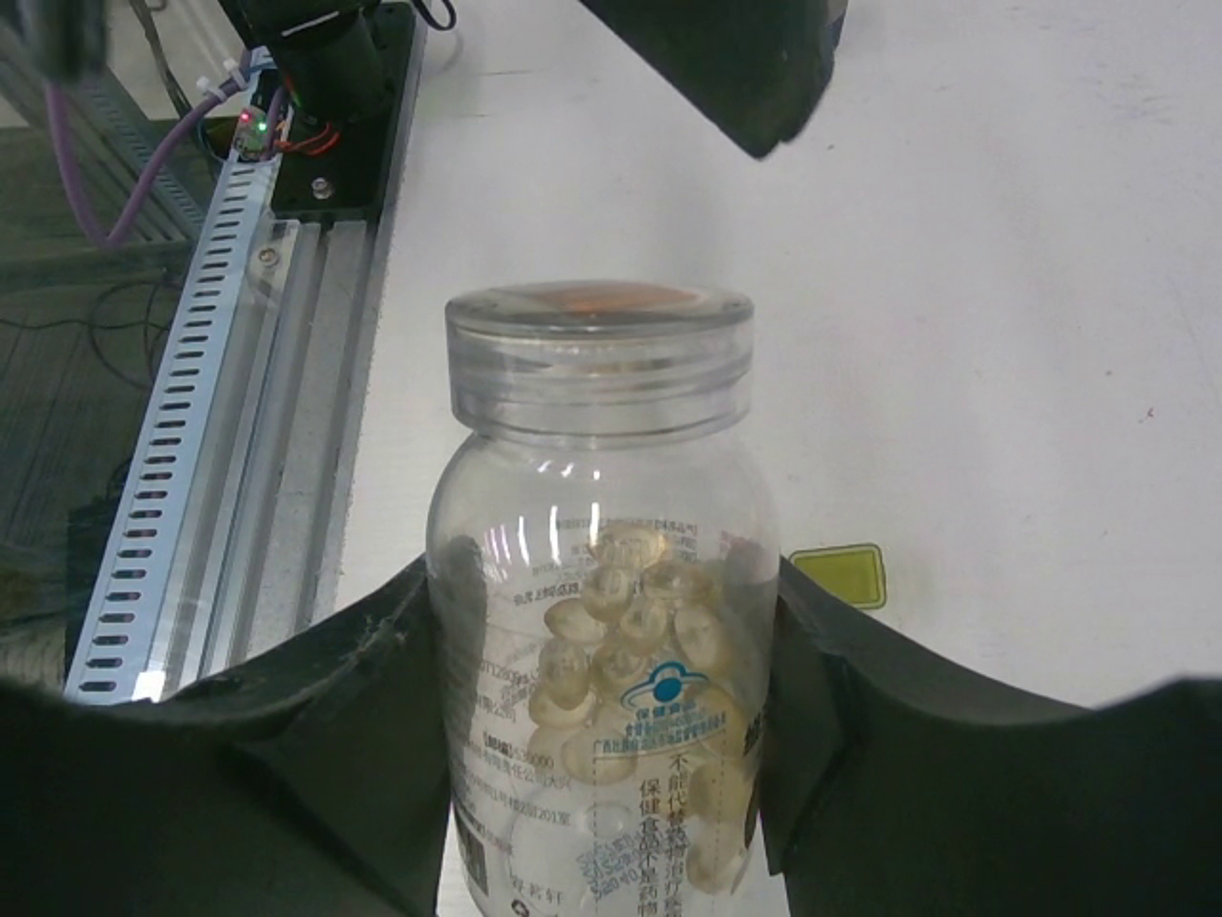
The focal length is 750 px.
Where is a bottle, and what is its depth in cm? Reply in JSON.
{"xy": [604, 558], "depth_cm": 8.3}
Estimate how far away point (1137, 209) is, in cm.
42.9
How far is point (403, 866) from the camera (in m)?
0.10
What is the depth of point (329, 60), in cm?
44.7
